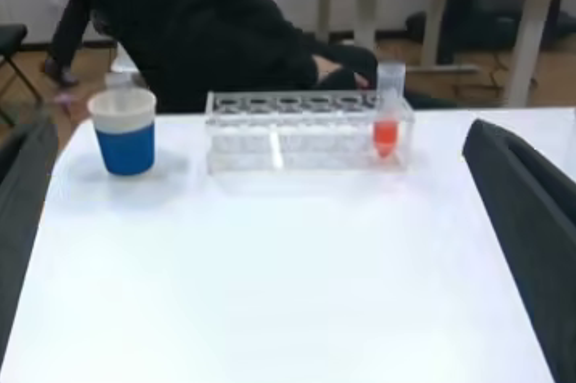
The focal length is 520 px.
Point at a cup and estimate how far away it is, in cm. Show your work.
Position in the image: (123, 107)
Edge pixels: (121, 89), (121, 174)
Span in the image = 174 - 89 = 85 px
Actual span ≈ 9.8 cm
Depth = focal length × actual span / span in the image = 520 × 9.8 / 85 = 60.0 cm
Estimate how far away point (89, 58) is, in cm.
339.8
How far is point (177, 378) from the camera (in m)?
0.37
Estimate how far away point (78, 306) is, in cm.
43.7
